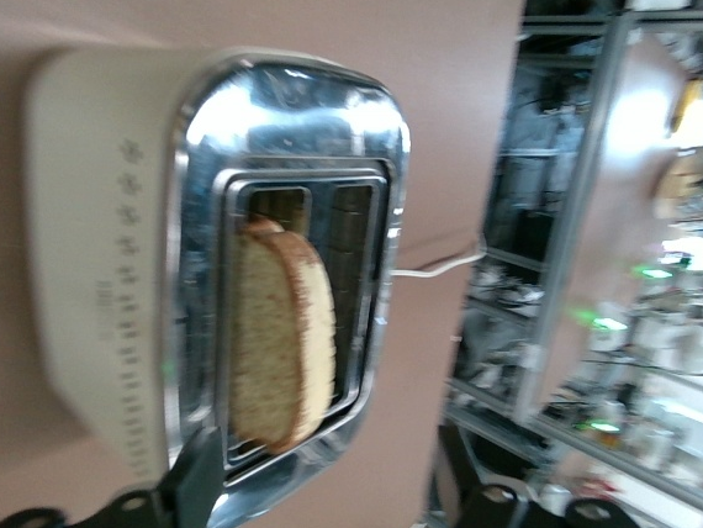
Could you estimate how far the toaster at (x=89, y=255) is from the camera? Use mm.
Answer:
234
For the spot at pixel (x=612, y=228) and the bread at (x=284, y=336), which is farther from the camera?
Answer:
spot at pixel (x=612, y=228)
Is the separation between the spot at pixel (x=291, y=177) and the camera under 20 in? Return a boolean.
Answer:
true
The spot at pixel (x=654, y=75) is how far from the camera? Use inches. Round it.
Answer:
58
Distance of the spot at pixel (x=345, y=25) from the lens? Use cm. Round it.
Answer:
45
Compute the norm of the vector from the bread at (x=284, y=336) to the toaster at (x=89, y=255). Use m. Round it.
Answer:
0.11
